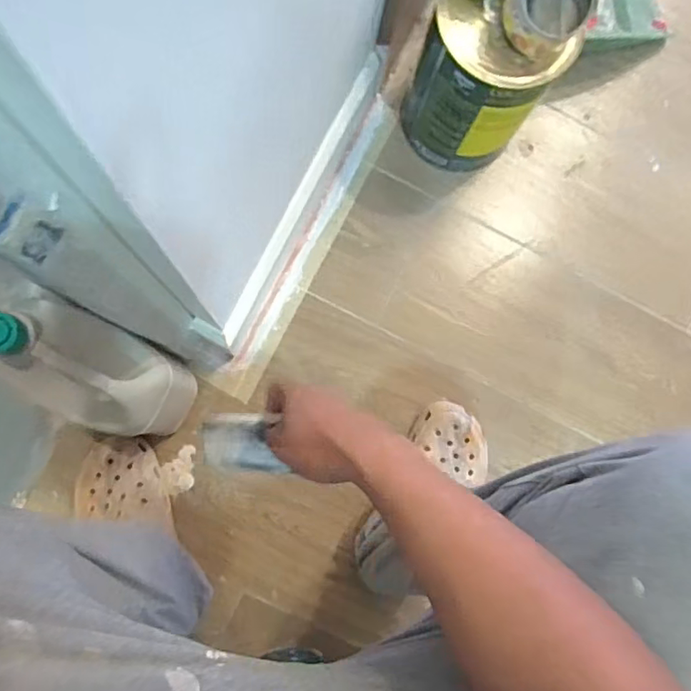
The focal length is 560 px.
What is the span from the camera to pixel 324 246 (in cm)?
80.9

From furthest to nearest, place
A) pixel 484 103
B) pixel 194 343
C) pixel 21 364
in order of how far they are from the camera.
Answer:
1. pixel 194 343
2. pixel 484 103
3. pixel 21 364

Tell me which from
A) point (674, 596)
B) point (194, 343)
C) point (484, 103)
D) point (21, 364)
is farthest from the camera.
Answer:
point (194, 343)

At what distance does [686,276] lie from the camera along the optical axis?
0.86 m

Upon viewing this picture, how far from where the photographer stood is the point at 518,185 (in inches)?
33.43

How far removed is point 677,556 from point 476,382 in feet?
1.59

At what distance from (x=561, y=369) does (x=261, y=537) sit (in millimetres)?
488

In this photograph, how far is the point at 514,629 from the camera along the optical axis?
284 mm

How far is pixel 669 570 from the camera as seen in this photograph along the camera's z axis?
0.31 meters

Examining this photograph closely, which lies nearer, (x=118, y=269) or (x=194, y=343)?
(x=118, y=269)

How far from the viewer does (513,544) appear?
0.33 meters

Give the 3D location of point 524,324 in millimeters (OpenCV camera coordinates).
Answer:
(257, -28, 830)

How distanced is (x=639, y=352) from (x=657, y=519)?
57.4 cm

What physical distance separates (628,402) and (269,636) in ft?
1.97

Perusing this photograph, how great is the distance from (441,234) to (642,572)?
0.59 metres

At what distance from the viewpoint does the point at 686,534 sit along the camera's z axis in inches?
12.14

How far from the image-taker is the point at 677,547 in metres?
0.31

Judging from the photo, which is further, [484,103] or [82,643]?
[484,103]

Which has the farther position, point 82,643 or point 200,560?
point 200,560

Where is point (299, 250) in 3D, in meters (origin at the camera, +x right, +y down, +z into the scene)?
(-0.066, -0.130, 0.803)

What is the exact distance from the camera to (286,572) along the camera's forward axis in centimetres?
74.2

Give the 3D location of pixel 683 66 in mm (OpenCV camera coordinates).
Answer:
(505, -413, 912)

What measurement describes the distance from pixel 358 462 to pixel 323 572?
428 millimetres
